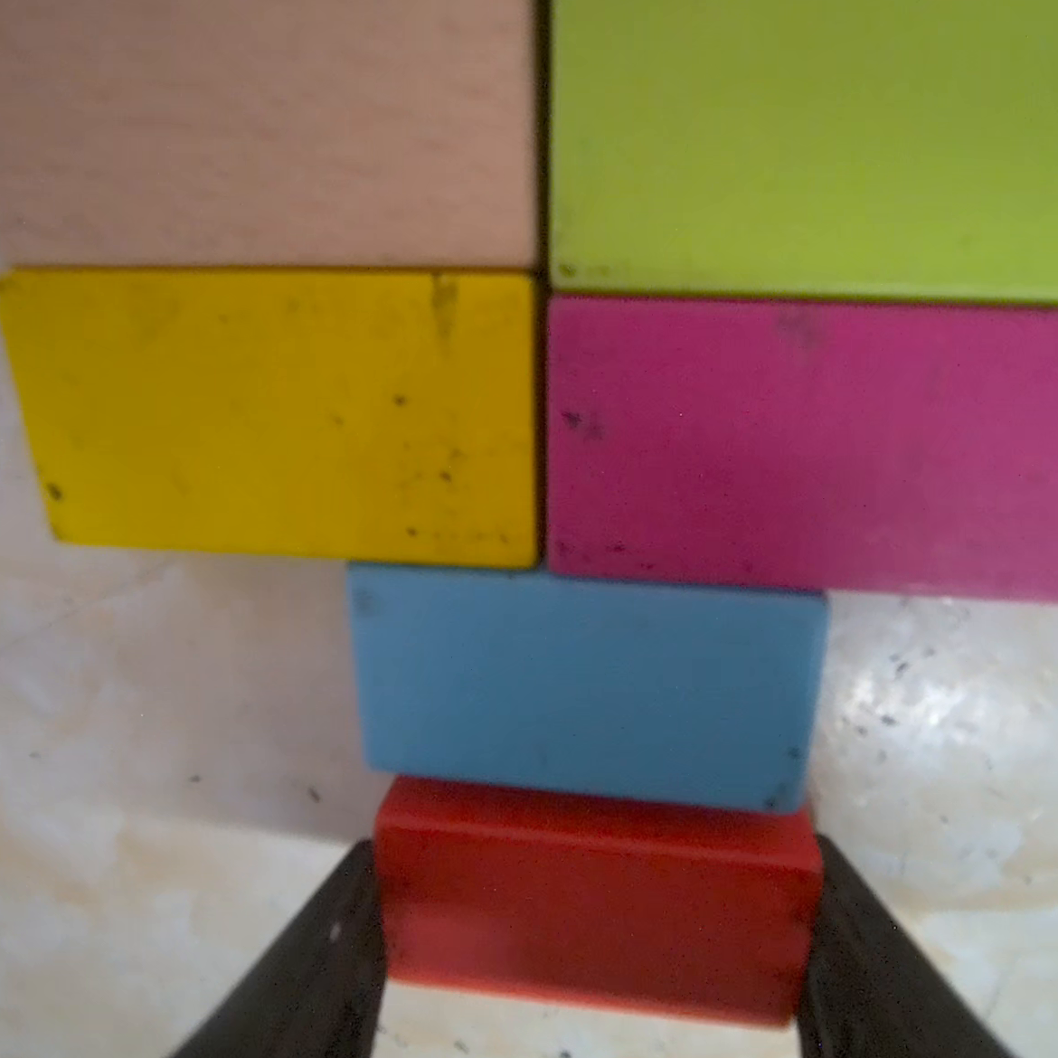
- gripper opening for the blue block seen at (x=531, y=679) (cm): 2.7
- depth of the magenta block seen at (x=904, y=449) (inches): 2.5
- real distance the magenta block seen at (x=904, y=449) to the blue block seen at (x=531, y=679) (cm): 4.9
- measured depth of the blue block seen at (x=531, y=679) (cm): 7.6
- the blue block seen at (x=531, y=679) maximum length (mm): 57
